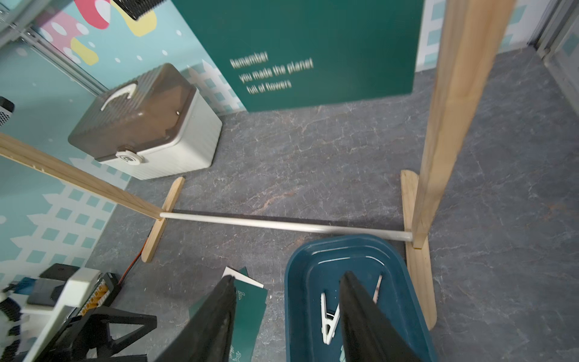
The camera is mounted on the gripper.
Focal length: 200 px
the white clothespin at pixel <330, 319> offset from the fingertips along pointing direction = 12 centimeters
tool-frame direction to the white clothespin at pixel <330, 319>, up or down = down
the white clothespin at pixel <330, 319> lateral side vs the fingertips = right
